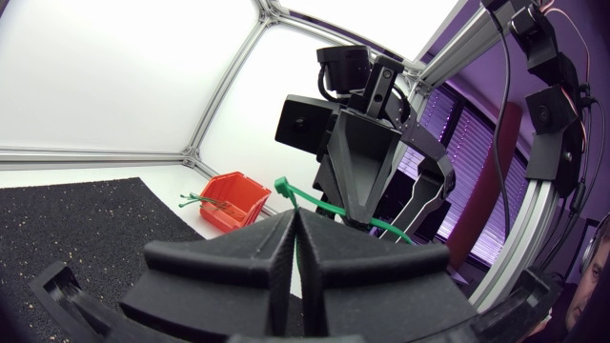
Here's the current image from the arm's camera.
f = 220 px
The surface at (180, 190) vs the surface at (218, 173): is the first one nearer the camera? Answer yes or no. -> Yes.
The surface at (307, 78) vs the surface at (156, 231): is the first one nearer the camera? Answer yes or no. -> No.
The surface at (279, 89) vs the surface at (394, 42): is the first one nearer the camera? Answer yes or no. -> No.
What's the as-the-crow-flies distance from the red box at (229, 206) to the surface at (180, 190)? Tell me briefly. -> Estimated: 181 millimetres.
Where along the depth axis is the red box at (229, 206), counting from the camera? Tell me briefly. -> Roughly 722 millimetres.
